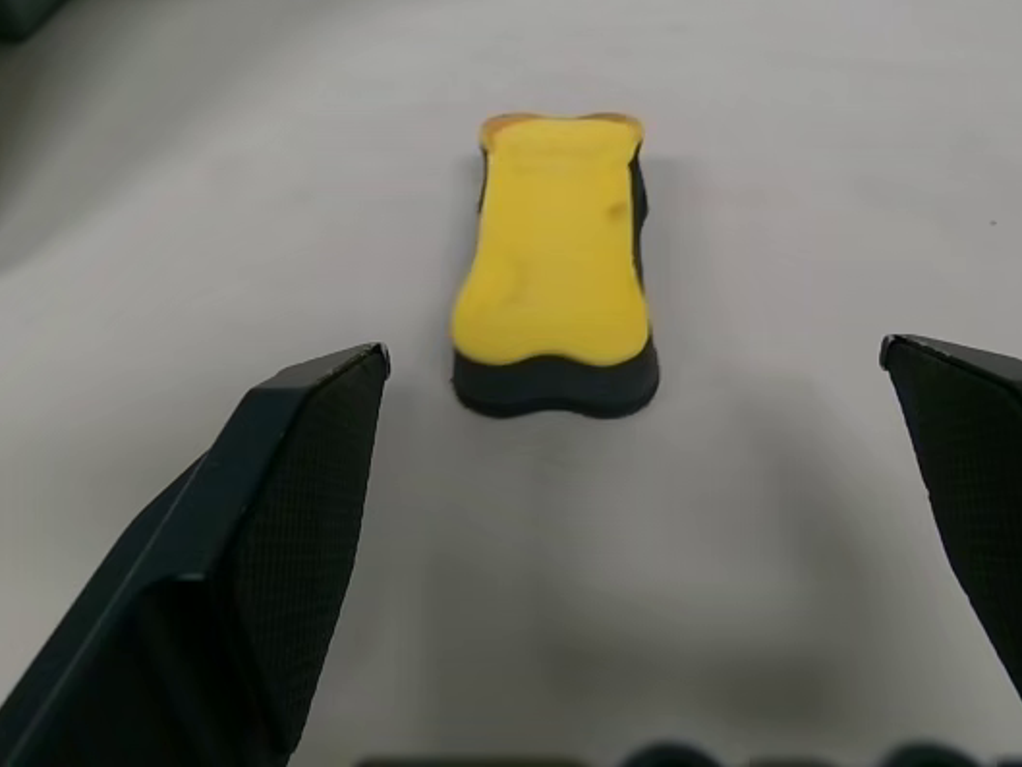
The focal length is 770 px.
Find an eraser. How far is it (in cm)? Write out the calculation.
Pixel: (551, 267)
Endpoints: (472, 266), (640, 266)
Apparent size = 640 - 472 = 168 px
Actual size ≈ 3.0 cm
Distance = focal length × actual size / apparent size = 770 × 3.0 / 168 = 13.8 cm
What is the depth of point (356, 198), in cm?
16.8
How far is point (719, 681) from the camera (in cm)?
10.4
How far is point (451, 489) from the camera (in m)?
0.124
